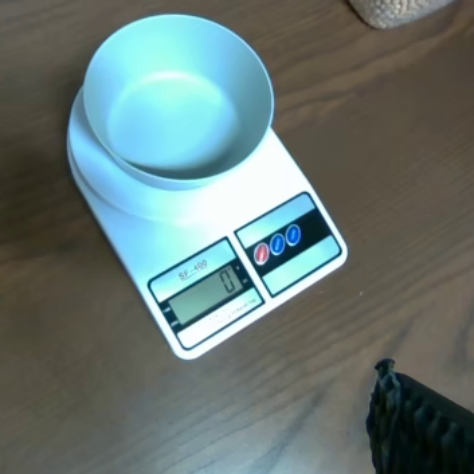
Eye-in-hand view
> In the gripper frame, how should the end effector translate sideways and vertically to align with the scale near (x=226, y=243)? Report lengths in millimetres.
35 mm right, 68 mm down
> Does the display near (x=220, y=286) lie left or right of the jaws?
right
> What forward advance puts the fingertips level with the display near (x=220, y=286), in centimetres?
about 19.4 cm
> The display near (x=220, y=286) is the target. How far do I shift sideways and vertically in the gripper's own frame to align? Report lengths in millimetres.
30 mm right, 93 mm down
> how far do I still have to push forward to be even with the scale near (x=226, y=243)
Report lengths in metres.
about 0.212 m
